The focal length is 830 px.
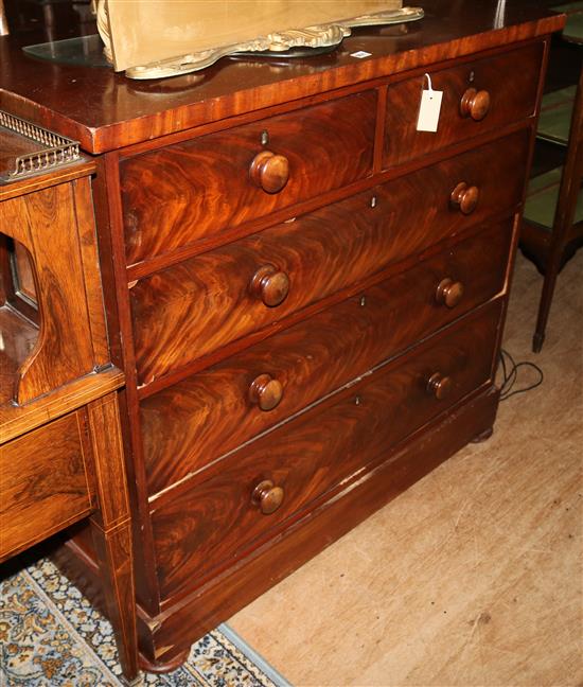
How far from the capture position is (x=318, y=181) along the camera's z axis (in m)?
1.39

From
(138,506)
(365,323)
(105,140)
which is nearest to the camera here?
(105,140)

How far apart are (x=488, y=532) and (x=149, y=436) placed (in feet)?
3.19

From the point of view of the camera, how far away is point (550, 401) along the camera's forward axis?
7.84 feet

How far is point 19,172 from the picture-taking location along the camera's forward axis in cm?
102

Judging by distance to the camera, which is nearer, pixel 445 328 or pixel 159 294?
pixel 159 294

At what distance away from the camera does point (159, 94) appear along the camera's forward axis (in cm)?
116

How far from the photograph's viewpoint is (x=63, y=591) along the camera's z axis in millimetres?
1758

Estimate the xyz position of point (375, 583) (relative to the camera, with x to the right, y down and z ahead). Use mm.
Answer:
(183, 522, 1814)

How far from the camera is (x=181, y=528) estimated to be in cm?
147

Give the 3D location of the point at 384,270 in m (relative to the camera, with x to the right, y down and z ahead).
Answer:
(0.18, -0.14, 1.64)

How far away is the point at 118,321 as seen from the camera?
1.19m

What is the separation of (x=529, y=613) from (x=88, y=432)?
1.05m

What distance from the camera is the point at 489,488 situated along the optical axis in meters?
2.08

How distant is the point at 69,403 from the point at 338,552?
35.8 inches

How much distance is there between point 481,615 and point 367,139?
1.01 meters

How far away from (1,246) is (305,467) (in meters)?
0.73

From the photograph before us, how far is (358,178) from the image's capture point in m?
1.47

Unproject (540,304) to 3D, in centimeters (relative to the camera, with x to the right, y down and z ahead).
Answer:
(77, -12, 258)

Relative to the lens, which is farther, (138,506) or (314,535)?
(314,535)

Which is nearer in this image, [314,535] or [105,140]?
[105,140]

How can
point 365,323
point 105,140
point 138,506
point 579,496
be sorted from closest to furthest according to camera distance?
point 105,140 < point 138,506 < point 365,323 < point 579,496

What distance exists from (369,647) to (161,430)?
68 centimetres
